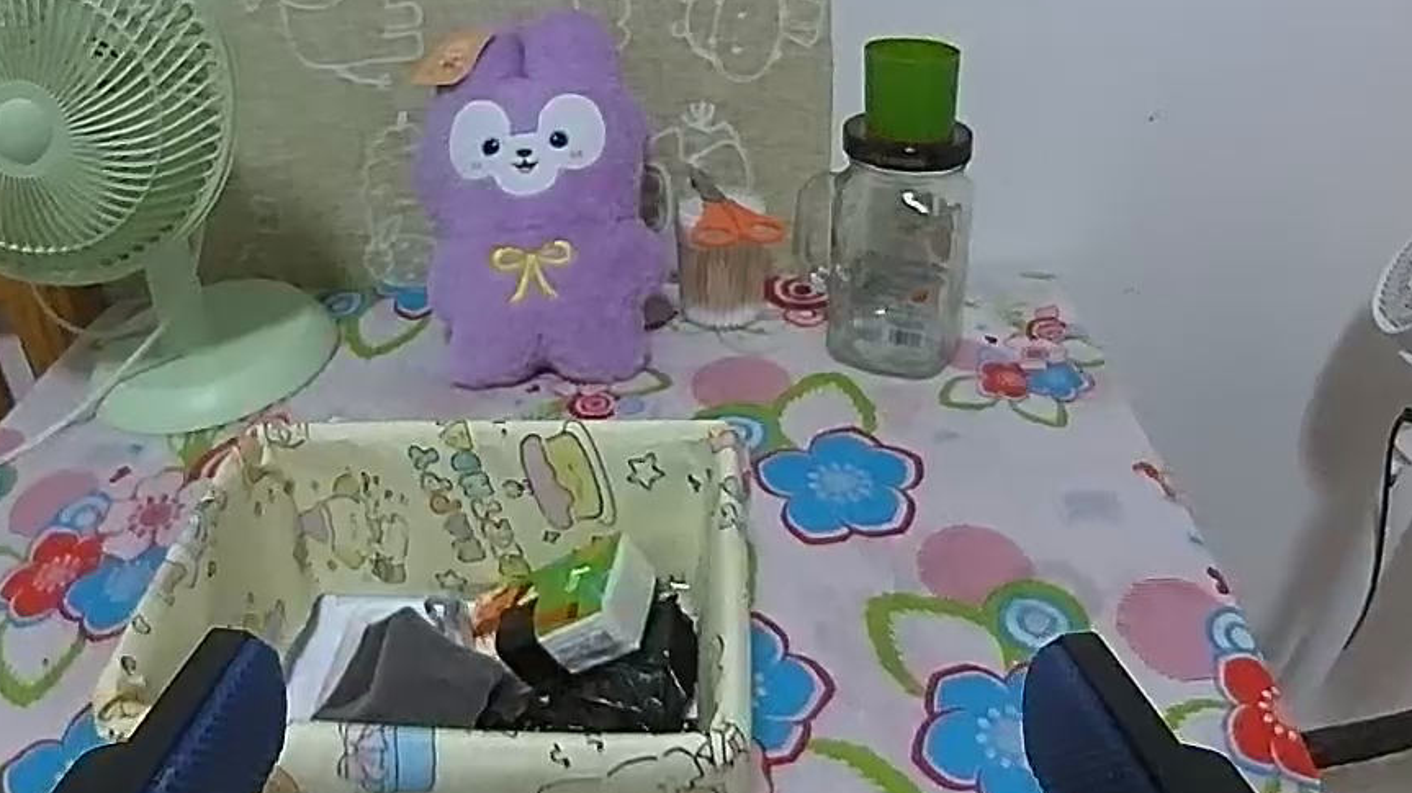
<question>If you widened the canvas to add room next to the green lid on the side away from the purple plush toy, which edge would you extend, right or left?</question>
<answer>right</answer>
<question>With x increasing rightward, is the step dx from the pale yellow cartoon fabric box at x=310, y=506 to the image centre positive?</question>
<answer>yes</answer>
